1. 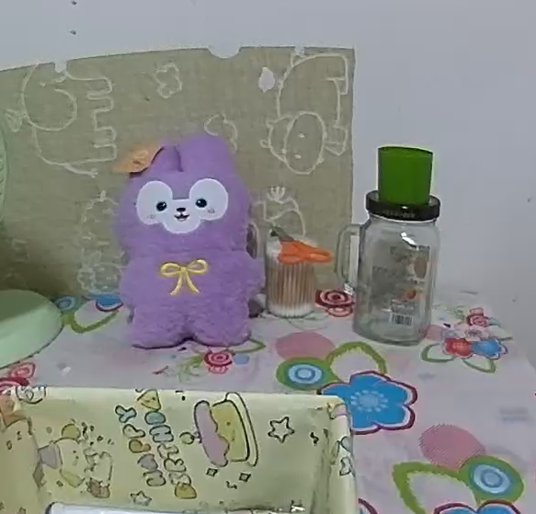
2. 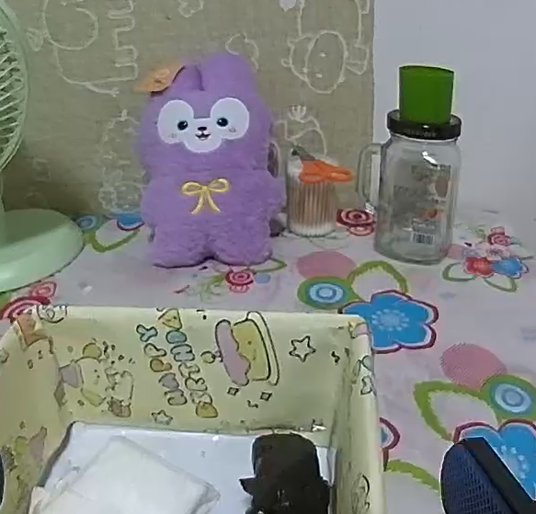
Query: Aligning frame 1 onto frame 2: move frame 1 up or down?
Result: up
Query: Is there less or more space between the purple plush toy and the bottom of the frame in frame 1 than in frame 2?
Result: less
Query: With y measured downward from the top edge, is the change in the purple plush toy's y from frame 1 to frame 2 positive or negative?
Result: negative
